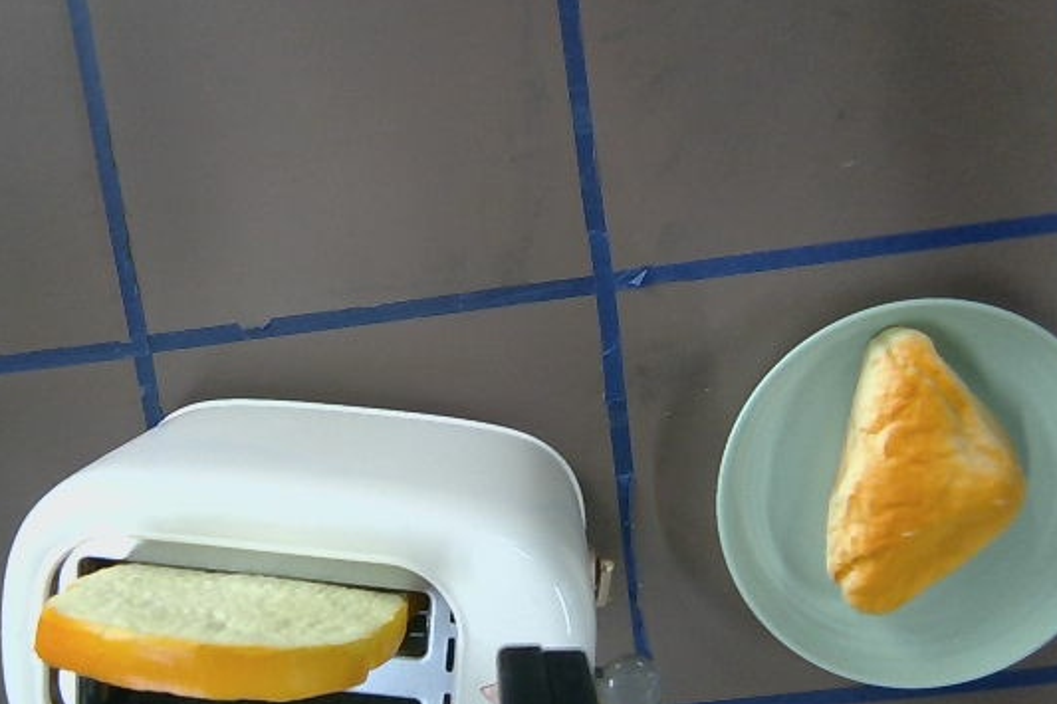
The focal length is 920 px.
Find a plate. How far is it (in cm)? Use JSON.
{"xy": [768, 494], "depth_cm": 47.5}
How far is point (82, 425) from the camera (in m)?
0.498
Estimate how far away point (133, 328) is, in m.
0.487
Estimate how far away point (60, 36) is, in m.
0.463
